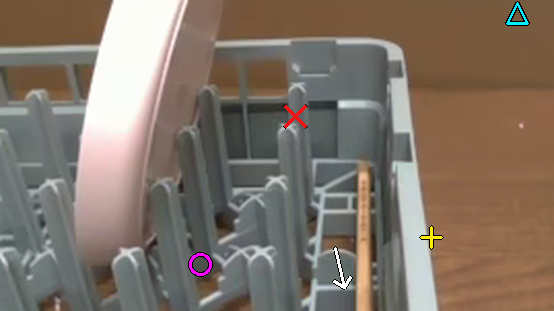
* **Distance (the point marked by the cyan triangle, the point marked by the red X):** 0.279 meters
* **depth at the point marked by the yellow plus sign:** 0.409 meters
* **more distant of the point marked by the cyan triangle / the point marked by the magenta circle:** The point marked by the cyan triangle
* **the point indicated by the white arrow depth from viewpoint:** 0.344 meters
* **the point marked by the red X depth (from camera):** 0.394 meters
